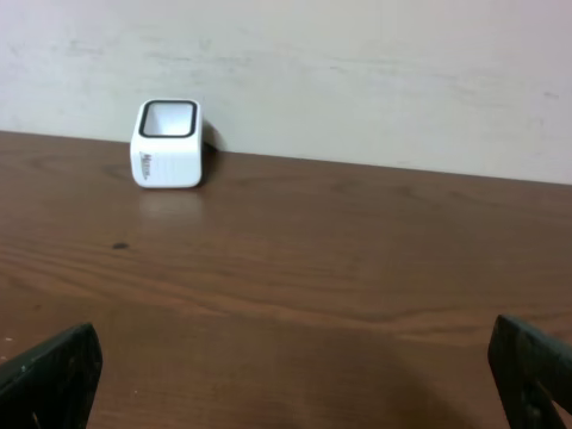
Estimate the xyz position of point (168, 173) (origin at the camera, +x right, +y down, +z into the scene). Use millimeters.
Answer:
(-146, -51, 483)

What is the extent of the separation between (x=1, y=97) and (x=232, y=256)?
51.9 centimetres

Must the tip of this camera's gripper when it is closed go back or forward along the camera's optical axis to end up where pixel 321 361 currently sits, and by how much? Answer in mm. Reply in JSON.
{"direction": "forward", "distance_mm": 192}

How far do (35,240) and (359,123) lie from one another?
0.430 metres

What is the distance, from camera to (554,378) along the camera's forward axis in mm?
74

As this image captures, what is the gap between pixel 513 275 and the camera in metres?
0.380

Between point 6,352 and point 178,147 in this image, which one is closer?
point 6,352

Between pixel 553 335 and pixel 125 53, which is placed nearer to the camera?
pixel 553 335

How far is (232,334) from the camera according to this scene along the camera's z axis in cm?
30.6

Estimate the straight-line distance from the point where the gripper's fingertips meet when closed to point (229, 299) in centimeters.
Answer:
25.1

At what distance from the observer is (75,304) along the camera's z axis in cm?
32.6

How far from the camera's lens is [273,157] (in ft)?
1.975

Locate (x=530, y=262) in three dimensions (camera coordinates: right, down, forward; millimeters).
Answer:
(256, 50, 399)

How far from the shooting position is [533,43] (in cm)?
47.7

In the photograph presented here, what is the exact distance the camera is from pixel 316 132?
57.6 centimetres

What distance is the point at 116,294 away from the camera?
33.8 cm

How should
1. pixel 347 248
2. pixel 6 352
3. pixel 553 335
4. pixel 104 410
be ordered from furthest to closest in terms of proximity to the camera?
pixel 347 248 > pixel 553 335 > pixel 6 352 > pixel 104 410

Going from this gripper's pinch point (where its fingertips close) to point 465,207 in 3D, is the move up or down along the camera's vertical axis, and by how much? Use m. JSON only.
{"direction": "up", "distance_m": 0.043}

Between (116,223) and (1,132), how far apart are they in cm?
38.6

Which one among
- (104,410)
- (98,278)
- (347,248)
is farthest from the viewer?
(347,248)

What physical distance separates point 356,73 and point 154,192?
31.3 cm

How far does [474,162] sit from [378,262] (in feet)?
0.930

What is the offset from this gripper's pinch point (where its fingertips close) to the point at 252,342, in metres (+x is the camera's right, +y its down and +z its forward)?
(-0.027, 0.065, 0.205)

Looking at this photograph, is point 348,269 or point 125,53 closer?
point 348,269

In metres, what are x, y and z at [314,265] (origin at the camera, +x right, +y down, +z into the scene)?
(0.028, 0.050, 0.383)

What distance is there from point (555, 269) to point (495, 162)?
0.218 metres

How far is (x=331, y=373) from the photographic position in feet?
0.913
